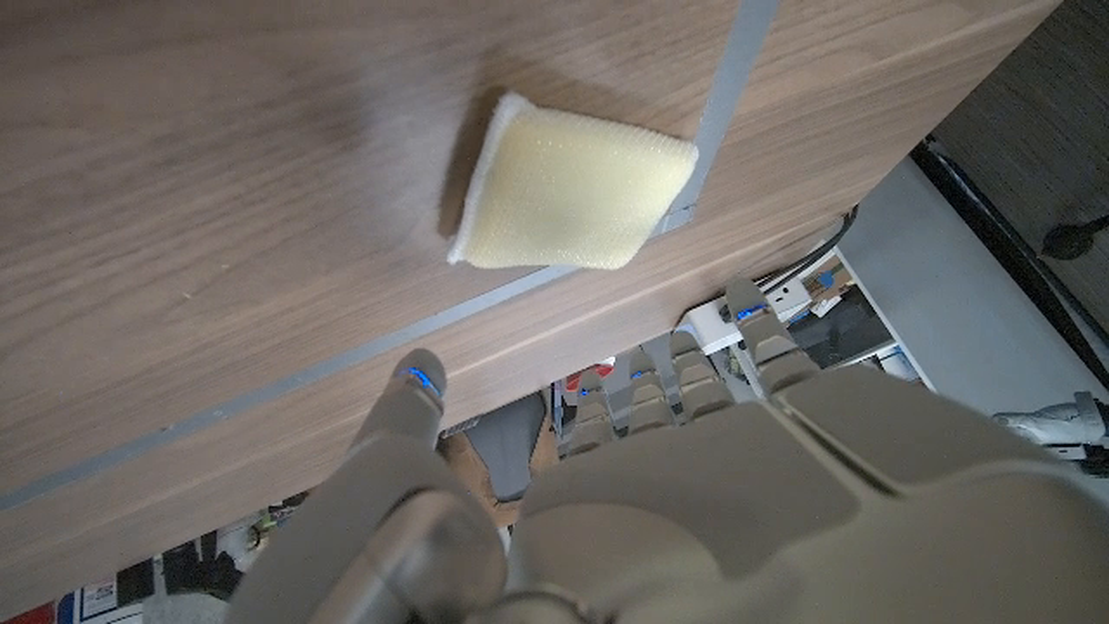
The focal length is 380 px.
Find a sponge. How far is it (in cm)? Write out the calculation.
Pixel: (579, 179)
Edge pixels: (557, 264), (595, 120)
Size in the image = √((595 − 557)² + (264 − 120)²) = 149 px
Actual size ≈ 6.6 cm
Depth = focal length × actual size ÷ size in the image = 380 × 6.6 ÷ 149 = 16.8 cm
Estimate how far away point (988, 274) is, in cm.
122.0
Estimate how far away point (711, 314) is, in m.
0.44
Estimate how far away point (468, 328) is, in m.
0.27
